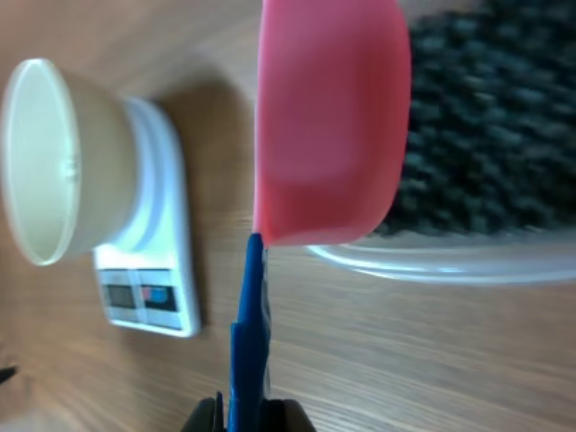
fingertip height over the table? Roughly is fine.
177 millimeters
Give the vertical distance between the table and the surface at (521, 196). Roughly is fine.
44 millimeters
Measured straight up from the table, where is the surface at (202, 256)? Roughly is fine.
0 millimeters
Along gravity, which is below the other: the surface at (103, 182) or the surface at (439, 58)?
The surface at (439, 58)
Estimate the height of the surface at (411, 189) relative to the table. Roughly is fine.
48 millimeters
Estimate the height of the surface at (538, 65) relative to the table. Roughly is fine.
44 millimeters
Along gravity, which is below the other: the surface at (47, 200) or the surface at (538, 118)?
The surface at (538, 118)
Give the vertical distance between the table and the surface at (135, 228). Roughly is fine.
40 millimeters
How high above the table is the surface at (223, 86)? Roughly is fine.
0 millimeters
